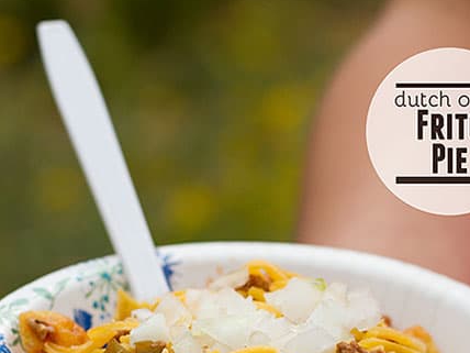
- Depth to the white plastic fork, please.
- 54.8 cm
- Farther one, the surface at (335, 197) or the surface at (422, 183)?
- The surface at (335, 197)
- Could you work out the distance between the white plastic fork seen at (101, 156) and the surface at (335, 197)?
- 8.7 cm
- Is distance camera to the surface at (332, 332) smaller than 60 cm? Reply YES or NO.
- YES
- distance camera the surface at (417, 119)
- 47.0 cm
